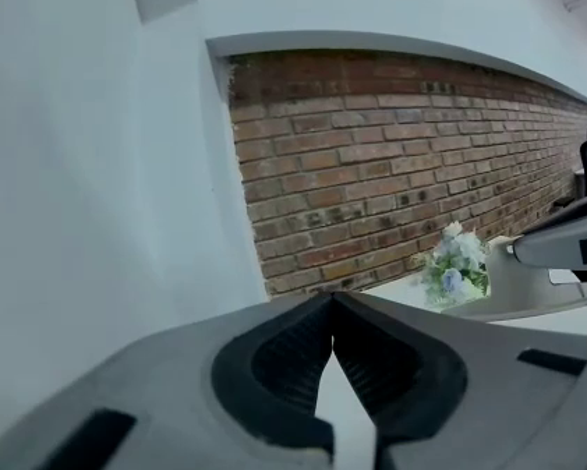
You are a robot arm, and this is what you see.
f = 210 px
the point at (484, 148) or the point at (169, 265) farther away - the point at (484, 148)
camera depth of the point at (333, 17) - 36.7 centimeters
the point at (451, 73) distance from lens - 55.1 centimeters
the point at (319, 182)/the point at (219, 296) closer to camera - the point at (219, 296)
